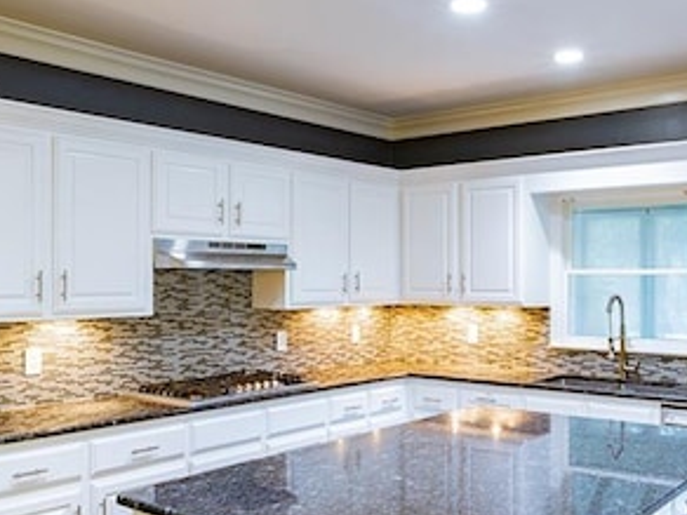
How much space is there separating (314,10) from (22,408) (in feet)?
7.43

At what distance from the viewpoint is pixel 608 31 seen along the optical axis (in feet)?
12.3

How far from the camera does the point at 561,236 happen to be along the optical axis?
5140 mm

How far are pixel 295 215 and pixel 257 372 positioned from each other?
40.0 inches

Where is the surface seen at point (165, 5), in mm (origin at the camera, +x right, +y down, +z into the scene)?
(-762, -1085, 3483)

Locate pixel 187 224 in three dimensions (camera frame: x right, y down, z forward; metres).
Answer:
(-0.81, -0.17, 4.18)

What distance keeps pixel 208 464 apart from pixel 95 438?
0.66m

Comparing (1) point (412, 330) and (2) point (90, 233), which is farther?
(1) point (412, 330)

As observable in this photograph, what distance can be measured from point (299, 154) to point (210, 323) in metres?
1.16

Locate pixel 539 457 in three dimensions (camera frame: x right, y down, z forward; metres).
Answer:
(0.65, 0.66, 2.58)

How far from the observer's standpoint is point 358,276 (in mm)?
5217

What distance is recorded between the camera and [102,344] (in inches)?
161

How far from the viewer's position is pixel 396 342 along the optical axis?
5.97 m

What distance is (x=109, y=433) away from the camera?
346cm

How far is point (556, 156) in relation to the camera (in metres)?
4.81

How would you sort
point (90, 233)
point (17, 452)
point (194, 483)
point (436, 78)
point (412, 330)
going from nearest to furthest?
point (194, 483), point (17, 452), point (90, 233), point (436, 78), point (412, 330)

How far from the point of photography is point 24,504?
10.4 ft

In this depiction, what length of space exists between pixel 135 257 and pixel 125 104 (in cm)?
92

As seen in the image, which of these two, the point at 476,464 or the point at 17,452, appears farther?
the point at 17,452

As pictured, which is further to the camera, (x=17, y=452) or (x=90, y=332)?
(x=90, y=332)

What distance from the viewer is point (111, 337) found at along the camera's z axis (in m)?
4.14

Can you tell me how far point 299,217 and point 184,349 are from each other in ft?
3.40

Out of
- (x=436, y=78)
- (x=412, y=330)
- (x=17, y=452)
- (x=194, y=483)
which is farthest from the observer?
(x=412, y=330)
